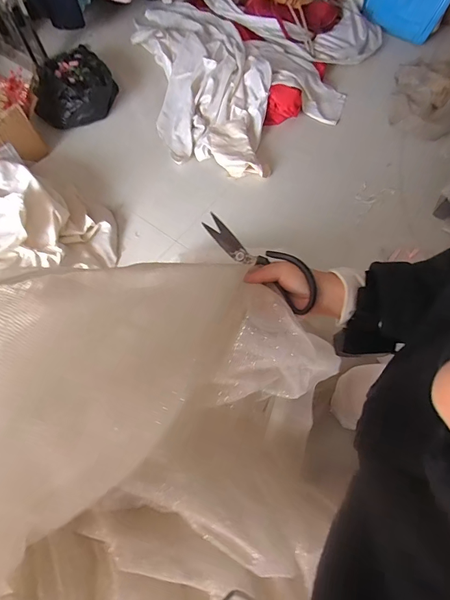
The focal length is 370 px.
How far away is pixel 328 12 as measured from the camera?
1.801 m

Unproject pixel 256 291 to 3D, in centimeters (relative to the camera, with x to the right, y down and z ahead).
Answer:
(4.0, -1.2, 43.7)

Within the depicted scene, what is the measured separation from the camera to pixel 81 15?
183.3cm

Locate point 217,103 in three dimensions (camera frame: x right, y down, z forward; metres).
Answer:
(-0.029, -0.916, 1.677)

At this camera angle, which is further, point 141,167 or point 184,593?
point 141,167

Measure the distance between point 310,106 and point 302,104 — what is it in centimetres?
5.3

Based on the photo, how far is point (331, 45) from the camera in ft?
5.955

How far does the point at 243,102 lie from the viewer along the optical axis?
1.662 m

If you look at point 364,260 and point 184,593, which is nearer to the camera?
point 184,593

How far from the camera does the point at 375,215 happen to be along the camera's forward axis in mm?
1586

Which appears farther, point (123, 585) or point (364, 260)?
point (364, 260)

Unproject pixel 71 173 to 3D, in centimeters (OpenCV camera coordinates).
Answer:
(-68.4, -57.7, 168.2)

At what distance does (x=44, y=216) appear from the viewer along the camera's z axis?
141.4 cm

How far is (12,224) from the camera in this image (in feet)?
4.491

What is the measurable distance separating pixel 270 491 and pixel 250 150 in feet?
4.738

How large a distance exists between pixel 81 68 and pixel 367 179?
1411 mm

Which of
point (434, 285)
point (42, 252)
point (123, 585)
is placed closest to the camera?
point (434, 285)

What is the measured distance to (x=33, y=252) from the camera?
1377mm

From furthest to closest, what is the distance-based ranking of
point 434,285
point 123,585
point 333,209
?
point 333,209 > point 123,585 > point 434,285

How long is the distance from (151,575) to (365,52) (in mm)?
2227

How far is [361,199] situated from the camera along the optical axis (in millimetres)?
1567

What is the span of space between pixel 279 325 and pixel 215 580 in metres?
0.395

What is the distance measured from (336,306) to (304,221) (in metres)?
1.276
